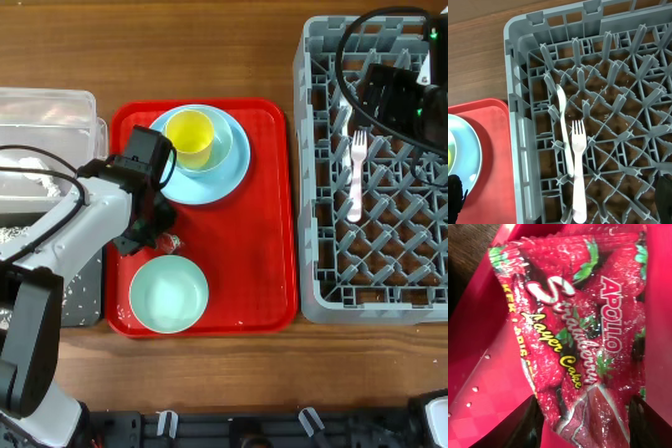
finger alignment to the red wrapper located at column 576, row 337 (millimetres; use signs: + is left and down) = +3, -36
